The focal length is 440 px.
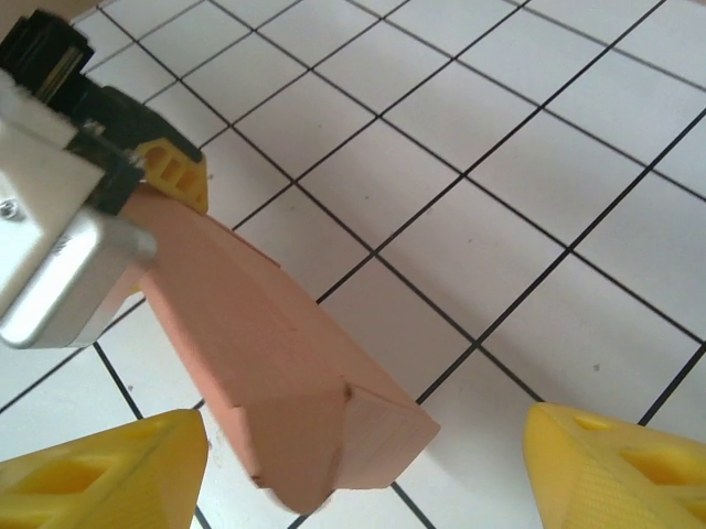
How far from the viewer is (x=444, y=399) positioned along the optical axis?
0.278 meters

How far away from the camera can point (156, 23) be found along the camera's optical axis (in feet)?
1.660

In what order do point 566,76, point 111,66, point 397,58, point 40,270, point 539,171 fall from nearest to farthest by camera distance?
point 40,270 → point 539,171 → point 566,76 → point 397,58 → point 111,66

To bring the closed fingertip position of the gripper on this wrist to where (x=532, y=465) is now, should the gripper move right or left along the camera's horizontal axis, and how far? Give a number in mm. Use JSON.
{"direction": "right", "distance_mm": 35}

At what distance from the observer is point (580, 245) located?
0.313m

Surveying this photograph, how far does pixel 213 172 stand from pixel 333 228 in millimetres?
130

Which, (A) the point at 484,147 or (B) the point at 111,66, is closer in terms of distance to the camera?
(A) the point at 484,147

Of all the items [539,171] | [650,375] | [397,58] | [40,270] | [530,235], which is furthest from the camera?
[397,58]

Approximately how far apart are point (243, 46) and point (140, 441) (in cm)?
48.1

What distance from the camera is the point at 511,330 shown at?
29.2cm

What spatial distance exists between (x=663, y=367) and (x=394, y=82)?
31.9cm

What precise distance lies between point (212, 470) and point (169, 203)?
178mm

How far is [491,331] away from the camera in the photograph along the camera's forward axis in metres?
0.294

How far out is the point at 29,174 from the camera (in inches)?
4.16

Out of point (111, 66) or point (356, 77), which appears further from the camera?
point (111, 66)

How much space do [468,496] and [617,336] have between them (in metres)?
0.140

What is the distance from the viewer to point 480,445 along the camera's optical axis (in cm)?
26.3

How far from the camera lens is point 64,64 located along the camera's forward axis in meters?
0.149

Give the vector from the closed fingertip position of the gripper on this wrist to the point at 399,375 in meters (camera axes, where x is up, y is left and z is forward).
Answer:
(-0.036, -0.029, 0.195)

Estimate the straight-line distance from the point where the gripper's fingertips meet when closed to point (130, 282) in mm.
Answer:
79

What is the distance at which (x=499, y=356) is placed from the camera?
0.936 feet

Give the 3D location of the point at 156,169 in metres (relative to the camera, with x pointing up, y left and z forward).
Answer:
(0.043, 0.084, 0.186)

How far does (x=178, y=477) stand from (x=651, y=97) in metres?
0.443

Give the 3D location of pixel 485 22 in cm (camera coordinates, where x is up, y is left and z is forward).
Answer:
(24.8, -13.4, 43.4)

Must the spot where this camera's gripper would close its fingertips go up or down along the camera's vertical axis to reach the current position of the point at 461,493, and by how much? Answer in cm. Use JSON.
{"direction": "down", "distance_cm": 9.6}

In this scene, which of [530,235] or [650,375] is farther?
[530,235]

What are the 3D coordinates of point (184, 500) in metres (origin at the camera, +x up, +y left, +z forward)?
(-0.045, 0.033, 0.084)
